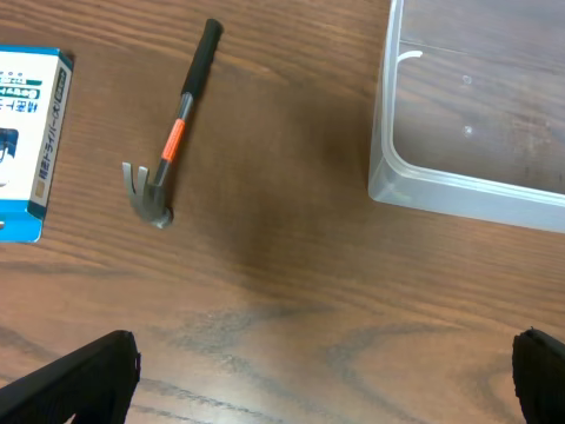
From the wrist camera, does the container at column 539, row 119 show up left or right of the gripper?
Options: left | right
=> right
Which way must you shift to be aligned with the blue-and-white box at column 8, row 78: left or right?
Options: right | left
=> left
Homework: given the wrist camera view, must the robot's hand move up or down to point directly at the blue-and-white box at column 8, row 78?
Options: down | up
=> up
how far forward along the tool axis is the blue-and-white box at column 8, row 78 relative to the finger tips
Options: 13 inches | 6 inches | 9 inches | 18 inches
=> 9 inches
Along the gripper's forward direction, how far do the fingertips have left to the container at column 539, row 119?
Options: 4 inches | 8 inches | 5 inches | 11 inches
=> 11 inches
